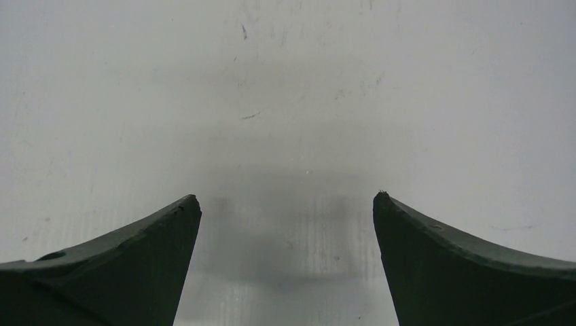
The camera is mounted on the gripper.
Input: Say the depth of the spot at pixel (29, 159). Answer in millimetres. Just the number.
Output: 189
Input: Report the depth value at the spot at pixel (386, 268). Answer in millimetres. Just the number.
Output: 128
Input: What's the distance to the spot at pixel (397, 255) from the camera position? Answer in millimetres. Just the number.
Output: 116
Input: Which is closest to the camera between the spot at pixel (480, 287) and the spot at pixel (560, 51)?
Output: spot at pixel (480, 287)
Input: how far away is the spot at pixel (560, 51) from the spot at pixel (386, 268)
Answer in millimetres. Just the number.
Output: 218
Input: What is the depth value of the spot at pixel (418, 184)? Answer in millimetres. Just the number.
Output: 189
